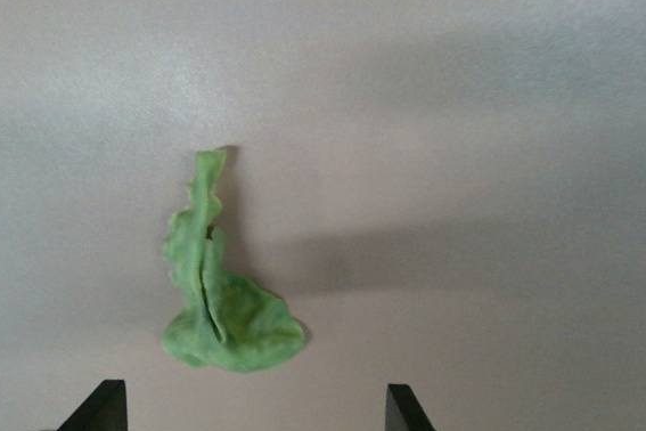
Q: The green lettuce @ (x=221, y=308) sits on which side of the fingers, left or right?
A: left
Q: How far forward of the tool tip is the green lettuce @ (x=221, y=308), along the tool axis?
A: 7 centimeters
